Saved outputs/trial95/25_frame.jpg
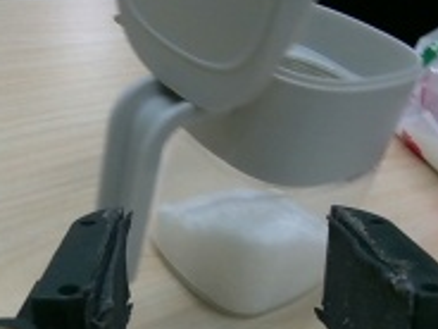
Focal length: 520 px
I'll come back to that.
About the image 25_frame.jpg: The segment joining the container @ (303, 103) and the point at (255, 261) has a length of 0.07 m.
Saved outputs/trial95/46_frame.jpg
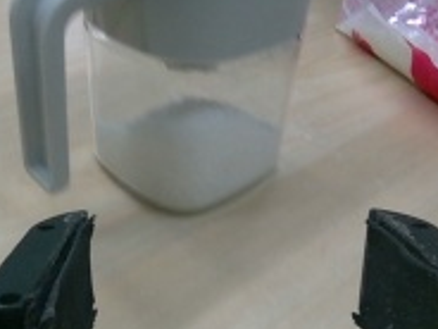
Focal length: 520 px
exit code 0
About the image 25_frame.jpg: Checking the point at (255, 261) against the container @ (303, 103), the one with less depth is the container @ (303, 103).
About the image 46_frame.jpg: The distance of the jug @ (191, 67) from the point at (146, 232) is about 0.07 m.
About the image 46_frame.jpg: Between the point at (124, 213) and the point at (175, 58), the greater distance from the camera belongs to the point at (124, 213).
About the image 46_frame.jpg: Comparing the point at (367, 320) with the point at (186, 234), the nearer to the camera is the point at (367, 320).
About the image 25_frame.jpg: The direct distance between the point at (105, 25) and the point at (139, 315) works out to 0.33 m.
